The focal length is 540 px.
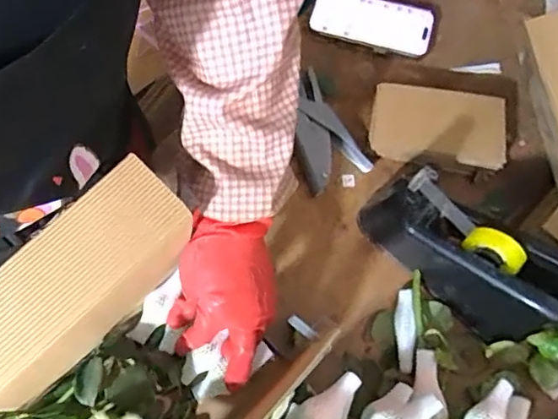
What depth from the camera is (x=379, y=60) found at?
71.5 cm

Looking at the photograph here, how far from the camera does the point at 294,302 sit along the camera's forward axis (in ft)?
1.958

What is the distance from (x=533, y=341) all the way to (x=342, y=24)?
416 mm

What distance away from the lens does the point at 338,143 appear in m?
0.653

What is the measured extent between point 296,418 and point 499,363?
0.240 metres

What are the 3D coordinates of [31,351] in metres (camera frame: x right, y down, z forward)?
(-0.179, 0.103, 0.355)

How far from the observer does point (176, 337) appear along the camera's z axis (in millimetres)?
503

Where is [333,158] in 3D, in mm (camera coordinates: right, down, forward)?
(56, -57, 658)

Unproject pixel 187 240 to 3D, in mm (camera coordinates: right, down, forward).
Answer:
(-82, 27, 456)

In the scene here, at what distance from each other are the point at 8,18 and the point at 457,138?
50.7 centimetres

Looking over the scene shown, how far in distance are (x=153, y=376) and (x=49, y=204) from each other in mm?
188

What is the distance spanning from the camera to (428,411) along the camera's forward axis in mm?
478

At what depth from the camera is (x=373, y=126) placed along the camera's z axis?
2.172ft

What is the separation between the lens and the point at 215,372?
19.92 inches

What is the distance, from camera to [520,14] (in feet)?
2.410

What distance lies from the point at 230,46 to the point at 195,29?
0.030 metres

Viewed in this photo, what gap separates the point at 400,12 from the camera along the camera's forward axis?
2.336ft
